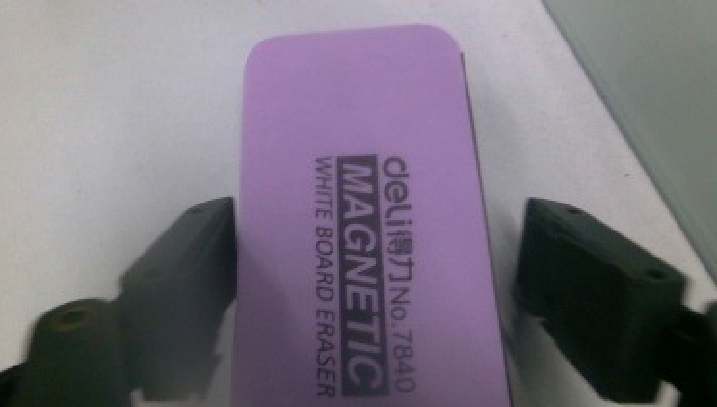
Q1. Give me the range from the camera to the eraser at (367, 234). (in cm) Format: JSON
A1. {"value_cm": 7.3}

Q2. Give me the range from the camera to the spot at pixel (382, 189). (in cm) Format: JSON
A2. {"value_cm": 7.5}

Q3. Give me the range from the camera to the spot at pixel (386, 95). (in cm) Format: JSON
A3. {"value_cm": 8.0}

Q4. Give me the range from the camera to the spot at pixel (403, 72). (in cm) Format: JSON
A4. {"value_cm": 8.2}

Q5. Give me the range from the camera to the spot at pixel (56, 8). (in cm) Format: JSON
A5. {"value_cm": 14.0}

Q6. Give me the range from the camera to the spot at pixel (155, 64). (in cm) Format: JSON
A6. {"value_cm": 13.1}

